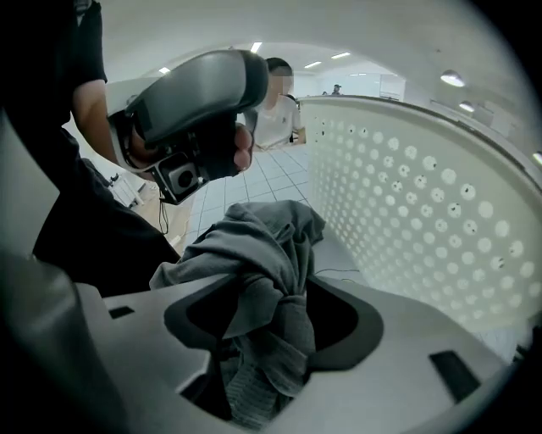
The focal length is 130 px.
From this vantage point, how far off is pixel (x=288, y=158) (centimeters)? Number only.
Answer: 50.9
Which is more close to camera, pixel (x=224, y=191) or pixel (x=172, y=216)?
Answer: pixel (x=224, y=191)
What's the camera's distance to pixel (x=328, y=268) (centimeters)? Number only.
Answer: 19.9
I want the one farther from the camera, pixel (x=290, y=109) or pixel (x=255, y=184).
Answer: pixel (x=290, y=109)
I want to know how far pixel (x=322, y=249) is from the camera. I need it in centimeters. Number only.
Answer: 22.3
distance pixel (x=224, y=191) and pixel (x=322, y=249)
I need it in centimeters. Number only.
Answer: 34.7
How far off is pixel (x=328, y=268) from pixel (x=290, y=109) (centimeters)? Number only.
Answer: 105.2
